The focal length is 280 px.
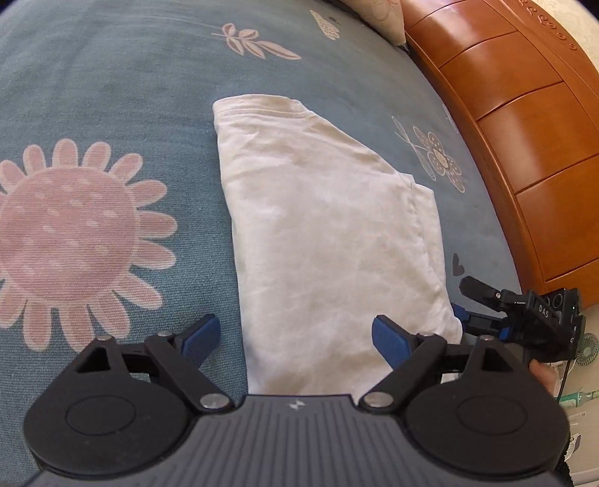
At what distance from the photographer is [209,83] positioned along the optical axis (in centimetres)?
21.5

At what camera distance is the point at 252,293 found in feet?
0.505

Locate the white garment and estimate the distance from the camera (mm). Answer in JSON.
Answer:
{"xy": [330, 224], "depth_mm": 195}

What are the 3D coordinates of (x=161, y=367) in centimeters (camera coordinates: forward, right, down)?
(7.5, -4.2, 3.6)

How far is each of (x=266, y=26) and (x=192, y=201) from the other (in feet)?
1.073

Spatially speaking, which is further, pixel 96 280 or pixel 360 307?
pixel 360 307

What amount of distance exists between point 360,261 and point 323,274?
0.130ft

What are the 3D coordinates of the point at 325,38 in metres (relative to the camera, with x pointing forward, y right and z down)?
(0.399, 0.053, -0.396)

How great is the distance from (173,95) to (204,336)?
19.2cm

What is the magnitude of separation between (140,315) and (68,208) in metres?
0.079

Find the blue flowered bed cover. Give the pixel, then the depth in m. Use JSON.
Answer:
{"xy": [112, 75], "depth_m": 0.160}

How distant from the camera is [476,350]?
78mm

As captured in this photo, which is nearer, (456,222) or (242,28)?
(242,28)

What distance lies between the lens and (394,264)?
0.737 ft

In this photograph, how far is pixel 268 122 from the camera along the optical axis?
0.643 ft

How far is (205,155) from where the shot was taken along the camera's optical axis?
0.190 metres

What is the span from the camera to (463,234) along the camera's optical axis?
0.405 meters

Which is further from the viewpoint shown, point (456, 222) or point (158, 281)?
point (456, 222)

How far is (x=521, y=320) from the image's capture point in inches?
7.95
